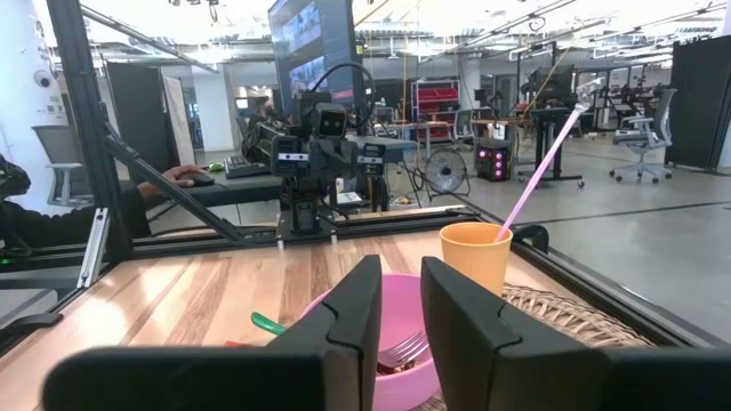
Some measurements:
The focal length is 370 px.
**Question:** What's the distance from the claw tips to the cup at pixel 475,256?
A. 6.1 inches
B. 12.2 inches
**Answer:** B. 12.2 inches

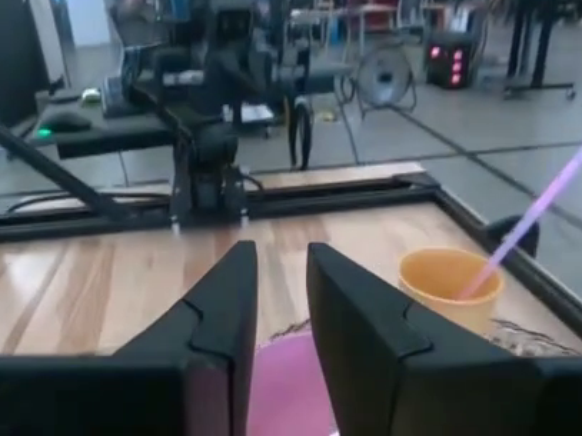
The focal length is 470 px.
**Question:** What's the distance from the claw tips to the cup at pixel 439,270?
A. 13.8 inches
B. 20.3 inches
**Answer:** A. 13.8 inches

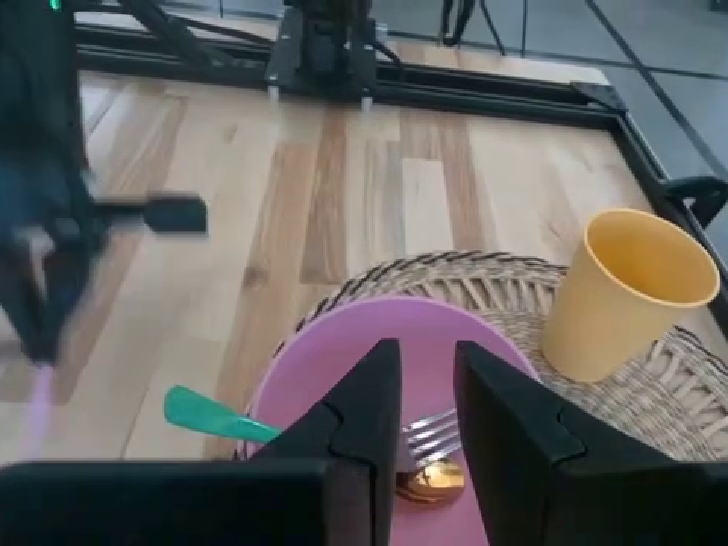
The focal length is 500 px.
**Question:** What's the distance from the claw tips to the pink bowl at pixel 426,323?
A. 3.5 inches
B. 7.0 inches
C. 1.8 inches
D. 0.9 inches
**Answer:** B. 7.0 inches

